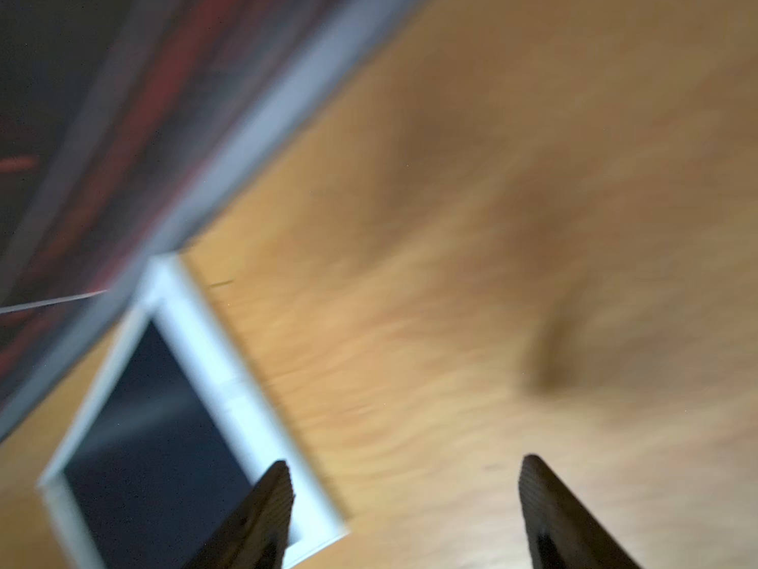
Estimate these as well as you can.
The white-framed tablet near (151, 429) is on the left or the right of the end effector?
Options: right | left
left

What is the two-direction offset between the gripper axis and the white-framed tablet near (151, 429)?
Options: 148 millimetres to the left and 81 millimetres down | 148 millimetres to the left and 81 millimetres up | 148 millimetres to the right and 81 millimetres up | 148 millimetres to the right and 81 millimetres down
148 millimetres to the left and 81 millimetres down

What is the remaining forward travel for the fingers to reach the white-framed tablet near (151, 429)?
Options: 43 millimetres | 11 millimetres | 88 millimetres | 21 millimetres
88 millimetres

